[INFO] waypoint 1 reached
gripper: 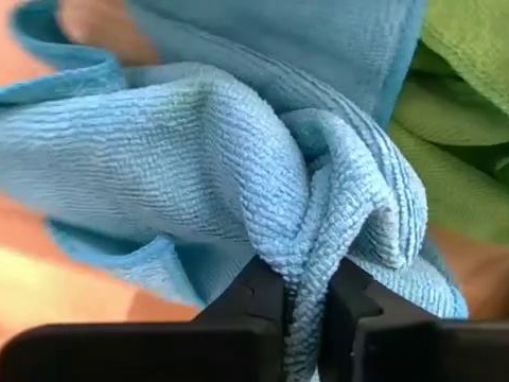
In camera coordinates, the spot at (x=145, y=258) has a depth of 4.8 in.
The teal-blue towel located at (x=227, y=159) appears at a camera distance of 3.6 in.
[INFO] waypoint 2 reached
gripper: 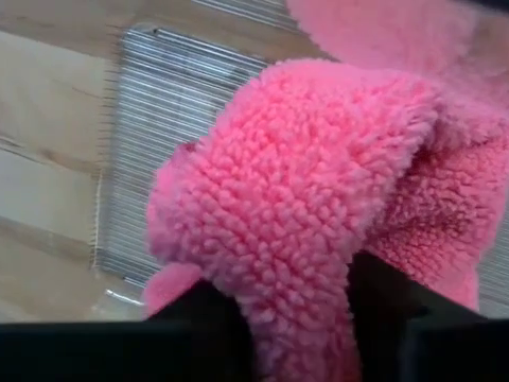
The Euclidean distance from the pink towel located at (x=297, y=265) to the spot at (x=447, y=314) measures 1.1 in.
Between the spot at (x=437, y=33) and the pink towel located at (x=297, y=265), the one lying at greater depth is the spot at (x=437, y=33).
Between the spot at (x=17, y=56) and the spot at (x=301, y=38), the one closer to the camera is the spot at (x=301, y=38).
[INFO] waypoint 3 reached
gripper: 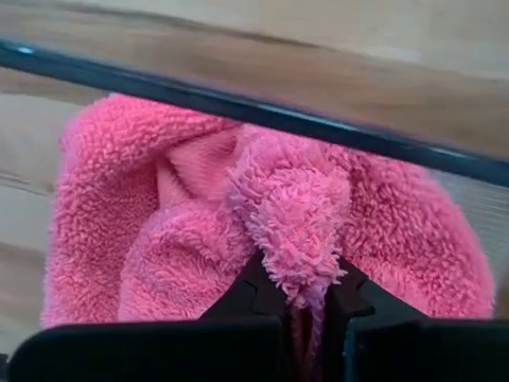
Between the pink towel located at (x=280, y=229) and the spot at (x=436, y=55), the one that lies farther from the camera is the spot at (x=436, y=55).
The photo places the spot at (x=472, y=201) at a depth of 6.3 in.
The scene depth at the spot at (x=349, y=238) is 4.3 in.
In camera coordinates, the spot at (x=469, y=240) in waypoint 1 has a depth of 6.7 in.
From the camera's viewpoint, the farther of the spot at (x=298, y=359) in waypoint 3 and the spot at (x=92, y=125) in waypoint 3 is the spot at (x=92, y=125) in waypoint 3.
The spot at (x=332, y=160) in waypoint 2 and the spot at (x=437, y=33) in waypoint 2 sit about 2.4 in from each other.
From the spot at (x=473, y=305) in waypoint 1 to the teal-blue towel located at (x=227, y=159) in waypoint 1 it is 6.8 in.
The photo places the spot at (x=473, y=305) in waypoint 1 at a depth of 7.2 in.
